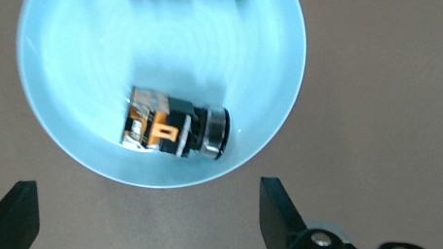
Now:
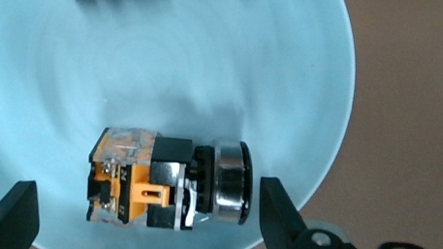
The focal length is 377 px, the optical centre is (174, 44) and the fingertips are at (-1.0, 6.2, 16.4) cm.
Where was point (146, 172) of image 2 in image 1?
[164, 117]
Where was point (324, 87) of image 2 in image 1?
[281, 82]
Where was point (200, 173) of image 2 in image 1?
[197, 123]
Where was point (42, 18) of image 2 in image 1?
[100, 4]
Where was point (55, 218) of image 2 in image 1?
[87, 141]
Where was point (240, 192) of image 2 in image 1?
[220, 140]
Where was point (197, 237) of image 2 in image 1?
[187, 165]
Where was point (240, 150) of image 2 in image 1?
[224, 113]
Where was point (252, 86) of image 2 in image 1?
[235, 74]
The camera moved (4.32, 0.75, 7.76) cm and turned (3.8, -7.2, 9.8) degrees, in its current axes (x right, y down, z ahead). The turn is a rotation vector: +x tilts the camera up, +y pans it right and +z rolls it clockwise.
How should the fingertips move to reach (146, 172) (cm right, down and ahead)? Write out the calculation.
Same point in image 1: (164, 117)
Lens distortion: small
With the camera's turn undone = (164, 117) rotated by (-3.8, 7.2, -9.8) degrees = (227, 140)
Parallax in x = 227 - 146 = 81 px
Pixels from centre = 227 - 174 = 53 px
Depth = (focal length * move right - pixels from centre * move ahead) / parallax = (377 * 4.32 - 53 * 7.76) / 81 = (1628.64 - 411.28) / 81 = 1217.36 / 81 = 15.0 cm
Right of the camera = (x - centre x) * depth / focal length = (146 - 174) * 15.0 / 377 = -1.1 cm
Down from the camera = (y - centre y) * depth / focal length = (172 - 44) * 15.0 / 377 = 5.1 cm
Offset = (right, down, depth) - fingertips = (-1.1, 5.1, 15.0) - (-1.0, 6.2, 16.4) = (-0.1, -1.1, -1.4) cm
Between the fingers? maybe
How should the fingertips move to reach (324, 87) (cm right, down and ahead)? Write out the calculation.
Same point in image 1: (281, 82)
Lens distortion: small, but the shift is too small to rely on once the turn is undone
Depth by eye ≈ 16.7 cm
Right of the camera = (x - centre x) * depth / focal length = (324 - 174) * 16.7 / 377 = 6.6 cm
Down from the camera = (y - centre y) * depth / focal length = (87 - 44) * 16.7 / 377 = 1.9 cm
Offset = (right, down, depth) - fingertips = (6.6, 1.9, 16.7) - (-1.0, 6.2, 16.4) = (7.6, -4.3, 0.3) cm
Between the fingers? no
